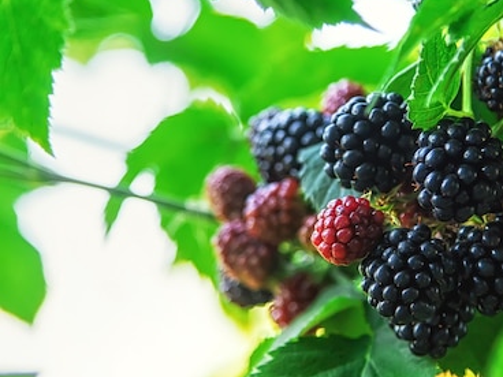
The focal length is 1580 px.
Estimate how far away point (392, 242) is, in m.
0.36
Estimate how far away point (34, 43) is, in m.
0.38
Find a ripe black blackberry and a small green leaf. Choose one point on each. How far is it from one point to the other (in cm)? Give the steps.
Ripe black blackberry: at (409, 275), depth ≈ 35.0 cm
Small green leaf: at (432, 84), depth ≈ 33.6 cm
Gap in the image plane ≈ 4.2 cm
Depth gap = 35.0 − 33.6 = 1.4 cm
Distance = √(gap in the image plane² + depth gap²) = √(4.2² + 1.4²) = 4.4 cm
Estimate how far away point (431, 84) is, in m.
0.34
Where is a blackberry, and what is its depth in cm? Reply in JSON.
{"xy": [459, 170], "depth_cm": 33.7}
